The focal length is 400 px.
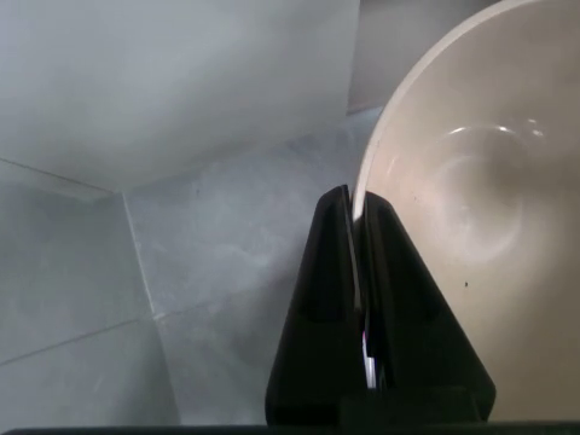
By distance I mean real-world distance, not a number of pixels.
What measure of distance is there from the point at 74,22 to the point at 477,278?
0.281 metres

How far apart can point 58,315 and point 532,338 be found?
522 mm

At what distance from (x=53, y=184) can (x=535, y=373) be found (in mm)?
560

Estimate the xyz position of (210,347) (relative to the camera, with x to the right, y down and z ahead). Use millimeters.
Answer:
(-136, 227, 699)

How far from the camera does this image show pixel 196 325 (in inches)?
27.65

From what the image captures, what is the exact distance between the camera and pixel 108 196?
686 mm

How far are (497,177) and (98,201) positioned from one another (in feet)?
2.077

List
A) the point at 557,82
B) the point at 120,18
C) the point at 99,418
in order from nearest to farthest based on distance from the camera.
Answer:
the point at 557,82 → the point at 120,18 → the point at 99,418

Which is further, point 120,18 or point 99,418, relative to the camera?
point 99,418

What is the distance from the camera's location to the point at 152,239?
0.719 metres

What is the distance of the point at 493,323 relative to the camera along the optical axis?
0.149m

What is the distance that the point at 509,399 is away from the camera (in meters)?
0.127

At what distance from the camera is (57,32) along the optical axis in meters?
0.266

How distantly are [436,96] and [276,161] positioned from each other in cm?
59.5

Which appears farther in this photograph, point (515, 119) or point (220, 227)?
point (220, 227)

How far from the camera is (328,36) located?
0.367 meters

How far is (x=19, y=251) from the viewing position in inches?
18.57

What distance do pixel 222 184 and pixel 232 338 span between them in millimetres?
273

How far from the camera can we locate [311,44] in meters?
0.373

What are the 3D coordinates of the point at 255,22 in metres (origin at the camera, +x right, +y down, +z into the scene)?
(-0.026, -0.155, 0.316)

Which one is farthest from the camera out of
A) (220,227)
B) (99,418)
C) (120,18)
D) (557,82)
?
(220,227)

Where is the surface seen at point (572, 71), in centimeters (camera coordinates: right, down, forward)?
(9.7, -5.0, 12.6)
